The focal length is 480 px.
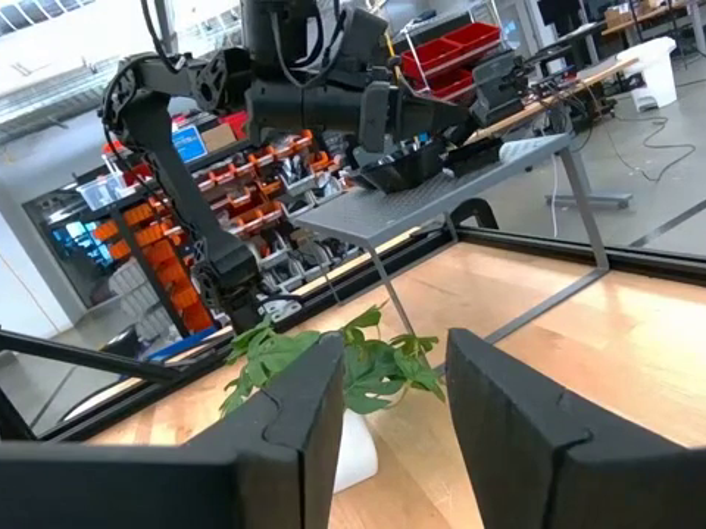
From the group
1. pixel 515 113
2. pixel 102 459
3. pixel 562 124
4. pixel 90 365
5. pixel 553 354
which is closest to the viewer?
pixel 102 459

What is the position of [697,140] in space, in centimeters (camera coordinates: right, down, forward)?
(231.0, -83.3, 320.4)

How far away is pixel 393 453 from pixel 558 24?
529.8cm

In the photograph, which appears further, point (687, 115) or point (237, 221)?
point (687, 115)

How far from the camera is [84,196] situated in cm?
252.7

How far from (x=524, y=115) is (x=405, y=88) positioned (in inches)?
89.81

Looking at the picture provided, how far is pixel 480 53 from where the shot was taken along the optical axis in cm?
440.4

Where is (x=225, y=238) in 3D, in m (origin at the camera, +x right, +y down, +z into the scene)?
(-0.189, -0.038, 0.700)

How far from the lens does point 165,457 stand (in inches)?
1.35

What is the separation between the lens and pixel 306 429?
62 mm

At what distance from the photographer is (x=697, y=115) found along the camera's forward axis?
12.006 feet

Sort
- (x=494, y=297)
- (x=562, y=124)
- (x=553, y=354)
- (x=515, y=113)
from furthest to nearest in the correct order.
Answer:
(x=562, y=124) → (x=515, y=113) → (x=494, y=297) → (x=553, y=354)

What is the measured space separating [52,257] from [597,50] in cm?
584.6

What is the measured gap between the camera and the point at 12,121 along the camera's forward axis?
4.010 m

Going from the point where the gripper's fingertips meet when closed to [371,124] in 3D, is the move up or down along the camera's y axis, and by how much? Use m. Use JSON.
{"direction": "up", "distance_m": 0.134}

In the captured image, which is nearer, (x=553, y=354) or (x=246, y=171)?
(x=553, y=354)

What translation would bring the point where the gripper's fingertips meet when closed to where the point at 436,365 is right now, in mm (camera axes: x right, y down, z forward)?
(74, 81, 364)

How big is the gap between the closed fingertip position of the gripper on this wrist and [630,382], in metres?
0.313

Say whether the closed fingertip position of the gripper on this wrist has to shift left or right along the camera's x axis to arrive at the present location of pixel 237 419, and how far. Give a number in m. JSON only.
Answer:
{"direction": "left", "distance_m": 0.024}

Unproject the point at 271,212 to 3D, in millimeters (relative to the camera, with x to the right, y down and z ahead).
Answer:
(-397, -253, 2297)

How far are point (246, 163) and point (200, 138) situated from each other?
23.1cm

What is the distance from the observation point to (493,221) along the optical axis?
2.659 ft

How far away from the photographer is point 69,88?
4053mm

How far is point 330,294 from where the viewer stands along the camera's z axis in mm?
760

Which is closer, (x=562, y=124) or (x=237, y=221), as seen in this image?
(x=237, y=221)

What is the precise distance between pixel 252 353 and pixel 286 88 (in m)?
0.252

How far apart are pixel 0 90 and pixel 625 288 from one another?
4.668 metres
